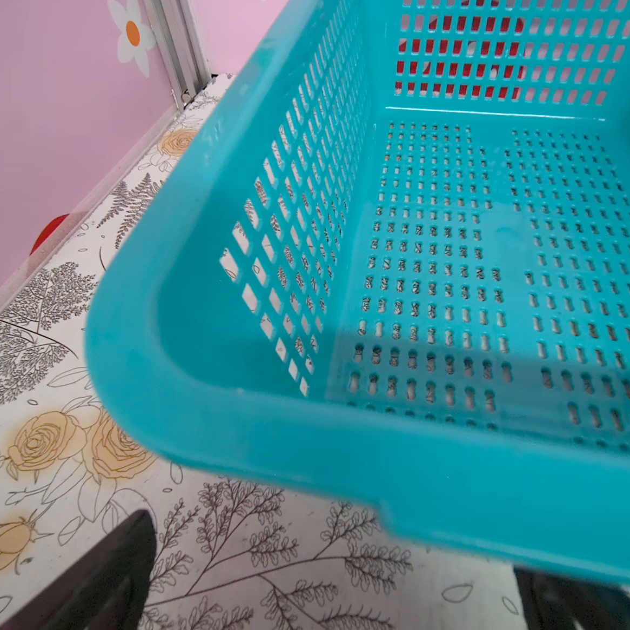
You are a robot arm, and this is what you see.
Lining the jaws up with the teal basket seen at (485,290) requires a translation of 8.6 cm right and 1.2 cm up.
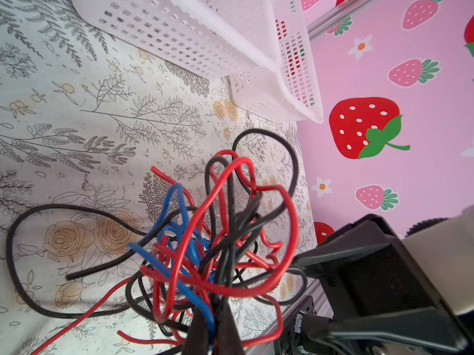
Lining the jaws up with the basket seen at (214,41) requires a translation of 0.5 cm right and 12.5 cm up.
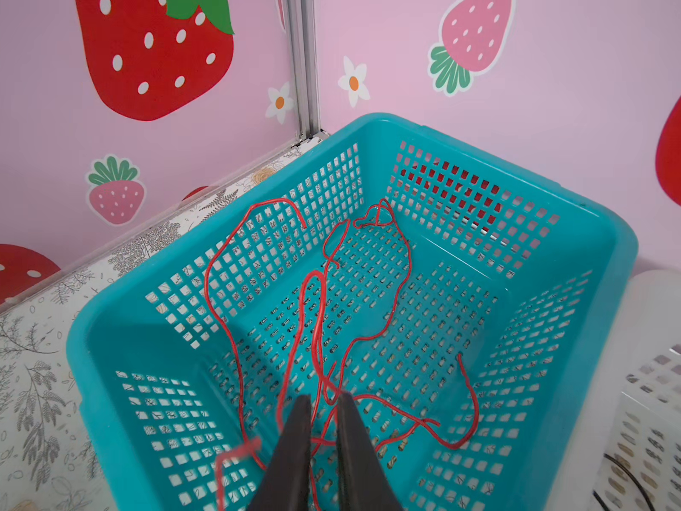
Lining the jaws up with the white basket seen at (652,416) requires a translation of 26.8 cm right and 12.9 cm down.
